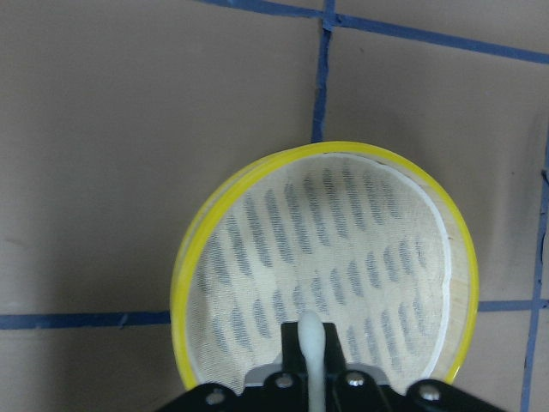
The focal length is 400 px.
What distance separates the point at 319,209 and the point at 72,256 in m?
0.178

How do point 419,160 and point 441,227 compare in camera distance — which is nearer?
point 441,227

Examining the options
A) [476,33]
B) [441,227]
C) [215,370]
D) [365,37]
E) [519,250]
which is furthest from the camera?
[519,250]

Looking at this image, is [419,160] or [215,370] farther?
[419,160]

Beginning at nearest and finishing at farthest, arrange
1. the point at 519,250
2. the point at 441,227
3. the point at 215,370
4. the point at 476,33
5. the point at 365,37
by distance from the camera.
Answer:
the point at 215,370, the point at 441,227, the point at 365,37, the point at 476,33, the point at 519,250

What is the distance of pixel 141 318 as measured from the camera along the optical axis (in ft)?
0.956

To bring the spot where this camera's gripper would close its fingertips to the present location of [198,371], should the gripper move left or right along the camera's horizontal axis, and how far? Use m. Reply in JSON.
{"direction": "left", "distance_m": 0.064}

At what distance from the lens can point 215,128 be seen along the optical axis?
29.9 cm

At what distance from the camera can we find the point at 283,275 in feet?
0.962

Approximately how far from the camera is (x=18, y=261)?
269mm

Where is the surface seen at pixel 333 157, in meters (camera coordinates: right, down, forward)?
(0.040, -0.035, 0.282)

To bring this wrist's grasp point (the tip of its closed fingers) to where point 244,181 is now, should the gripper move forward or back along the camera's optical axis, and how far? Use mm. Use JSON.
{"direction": "forward", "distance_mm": 90}

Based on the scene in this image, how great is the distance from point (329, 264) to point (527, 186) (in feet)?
0.738

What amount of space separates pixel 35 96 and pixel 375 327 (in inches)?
11.63

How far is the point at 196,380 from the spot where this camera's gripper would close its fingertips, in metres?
0.122

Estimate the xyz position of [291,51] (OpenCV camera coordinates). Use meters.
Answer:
(0.011, -0.122, 0.311)

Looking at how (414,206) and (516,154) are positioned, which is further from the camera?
(516,154)

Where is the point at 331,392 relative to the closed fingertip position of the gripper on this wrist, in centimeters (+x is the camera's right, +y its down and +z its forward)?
(0.4, -0.2, -4.1)

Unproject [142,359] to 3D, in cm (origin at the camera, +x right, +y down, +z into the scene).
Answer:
(-9.9, 11.2, 29.4)

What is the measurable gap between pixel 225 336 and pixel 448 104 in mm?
272

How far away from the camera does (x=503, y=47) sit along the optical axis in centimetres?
36.5

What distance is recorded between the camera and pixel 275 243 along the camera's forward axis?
28.9cm

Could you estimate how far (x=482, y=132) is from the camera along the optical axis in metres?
0.364

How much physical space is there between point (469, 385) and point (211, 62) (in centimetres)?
37.0

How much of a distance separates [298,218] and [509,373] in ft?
0.922

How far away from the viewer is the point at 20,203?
0.267 meters

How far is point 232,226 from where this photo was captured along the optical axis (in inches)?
10.79
